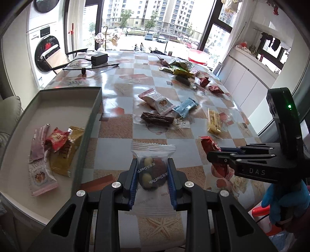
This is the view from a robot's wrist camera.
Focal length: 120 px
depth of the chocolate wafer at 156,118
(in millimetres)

about 242 millimeters

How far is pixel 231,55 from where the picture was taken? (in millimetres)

about 1358 millimeters

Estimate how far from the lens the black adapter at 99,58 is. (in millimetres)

about 372 millimeters

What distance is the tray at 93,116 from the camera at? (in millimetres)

about 204 millimeters

